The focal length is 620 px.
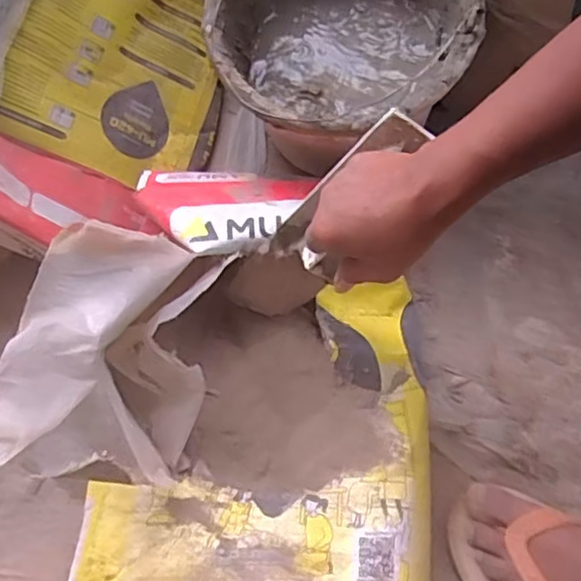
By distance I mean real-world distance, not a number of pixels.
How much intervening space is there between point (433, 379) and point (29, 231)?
406 mm

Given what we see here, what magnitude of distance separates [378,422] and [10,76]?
479 mm

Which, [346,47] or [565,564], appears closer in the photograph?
[565,564]

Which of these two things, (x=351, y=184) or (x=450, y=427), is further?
(x=450, y=427)

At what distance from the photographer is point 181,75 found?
70.8 centimetres

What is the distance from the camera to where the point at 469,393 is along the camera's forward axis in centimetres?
62.1

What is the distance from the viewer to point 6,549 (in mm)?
611

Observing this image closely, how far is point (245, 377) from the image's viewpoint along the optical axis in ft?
2.019

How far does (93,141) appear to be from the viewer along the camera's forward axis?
650 millimetres

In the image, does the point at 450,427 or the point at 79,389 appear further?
the point at 450,427

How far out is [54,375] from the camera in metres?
0.454

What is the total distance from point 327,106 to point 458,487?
39.1cm

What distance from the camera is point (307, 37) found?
0.660 meters

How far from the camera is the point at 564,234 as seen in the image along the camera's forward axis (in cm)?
67.1

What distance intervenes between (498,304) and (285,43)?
14.58 inches

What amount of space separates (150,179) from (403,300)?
11.08 inches

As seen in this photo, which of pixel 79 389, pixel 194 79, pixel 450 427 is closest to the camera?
pixel 79 389

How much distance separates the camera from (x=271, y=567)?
50.1 cm

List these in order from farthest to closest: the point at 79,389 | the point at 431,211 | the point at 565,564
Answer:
the point at 565,564
the point at 79,389
the point at 431,211

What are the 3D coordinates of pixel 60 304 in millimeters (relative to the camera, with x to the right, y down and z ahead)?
(-165, 6, 475)

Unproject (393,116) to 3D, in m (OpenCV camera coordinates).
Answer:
(0.075, -0.128, 0.432)

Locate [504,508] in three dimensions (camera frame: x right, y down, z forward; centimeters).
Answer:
(19.1, 18.7, 56.6)

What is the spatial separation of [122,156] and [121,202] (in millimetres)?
51
